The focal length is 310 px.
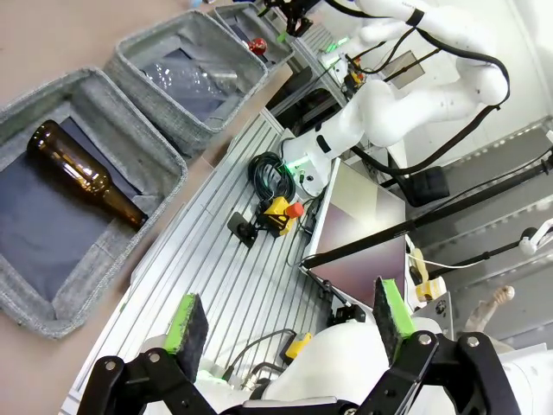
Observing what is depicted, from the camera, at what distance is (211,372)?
523 millimetres

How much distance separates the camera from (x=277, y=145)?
101.3cm

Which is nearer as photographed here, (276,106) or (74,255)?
(74,255)

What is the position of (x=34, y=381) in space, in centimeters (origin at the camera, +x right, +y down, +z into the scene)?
(-25.9, 18.1, 22.3)

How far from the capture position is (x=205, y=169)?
54.5 cm

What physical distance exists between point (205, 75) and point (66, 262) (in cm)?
48.6

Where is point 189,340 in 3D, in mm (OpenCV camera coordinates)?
(-34, 50, 112)

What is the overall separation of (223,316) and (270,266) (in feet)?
0.684

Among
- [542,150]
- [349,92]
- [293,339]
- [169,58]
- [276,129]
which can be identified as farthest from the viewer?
[542,150]

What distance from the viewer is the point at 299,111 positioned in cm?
203.7

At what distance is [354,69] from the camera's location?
184.4cm

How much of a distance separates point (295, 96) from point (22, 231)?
171.5 centimetres

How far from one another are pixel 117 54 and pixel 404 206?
4.160ft

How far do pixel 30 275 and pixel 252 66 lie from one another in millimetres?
566

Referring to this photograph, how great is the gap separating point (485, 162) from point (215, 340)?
11.236 feet

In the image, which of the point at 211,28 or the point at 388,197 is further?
the point at 388,197

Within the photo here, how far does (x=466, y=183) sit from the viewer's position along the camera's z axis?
9.694 feet

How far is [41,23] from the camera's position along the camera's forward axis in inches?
13.76

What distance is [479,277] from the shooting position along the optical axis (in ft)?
6.996

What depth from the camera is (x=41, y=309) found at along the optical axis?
253 mm

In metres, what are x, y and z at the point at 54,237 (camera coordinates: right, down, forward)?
(-0.263, 0.030, 0.305)

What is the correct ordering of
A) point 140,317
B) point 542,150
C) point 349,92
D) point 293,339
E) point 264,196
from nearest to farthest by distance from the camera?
point 140,317 < point 293,339 < point 264,196 < point 349,92 < point 542,150

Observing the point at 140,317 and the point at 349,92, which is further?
the point at 349,92
